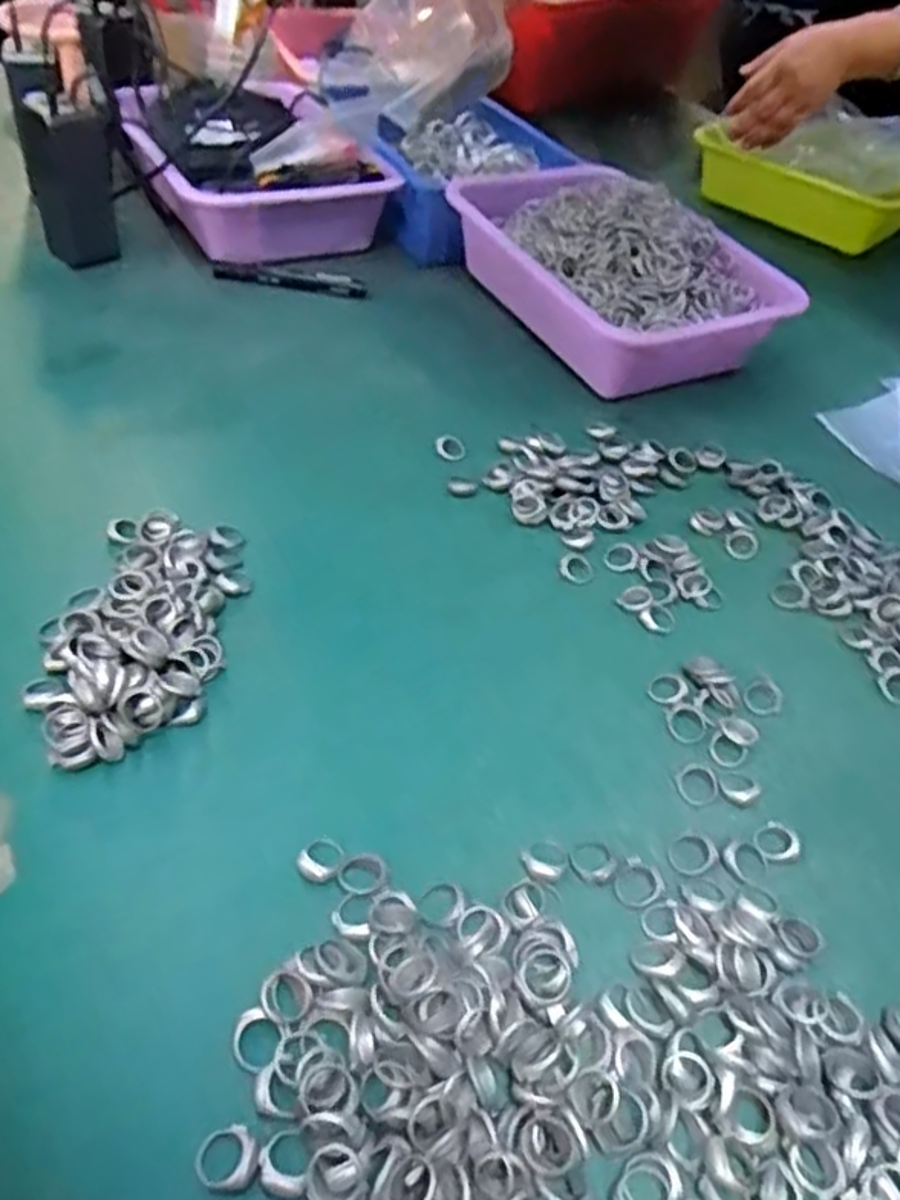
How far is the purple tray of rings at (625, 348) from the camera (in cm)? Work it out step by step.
Opposite edges: (454, 180), (738, 367)
Physical size ≈ 31.8 cm
Apparent size = √((738 − 454)² + (367 − 180)²) = 340 px
Focal length ≈ 900 px
Distance = focal length × physical size ÷ apparent size = 900 × 31.8 ÷ 340 = 84.2 cm
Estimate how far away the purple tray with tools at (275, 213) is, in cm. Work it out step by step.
Opposite edges: (115, 96), (401, 179)
Physical size ≈ 30.4 cm
Apparent size = √((401 − 115)² + (179 − 96)²) = 298 px
Distance = focal length × physical size ÷ apparent size = 900 × 30.4 ÷ 298 = 91.8 cm
